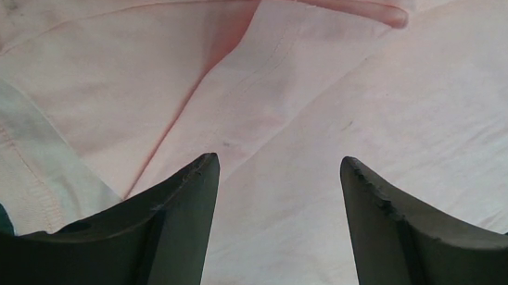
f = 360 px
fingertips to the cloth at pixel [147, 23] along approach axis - 2.9 in.
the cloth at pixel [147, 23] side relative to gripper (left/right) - Left.
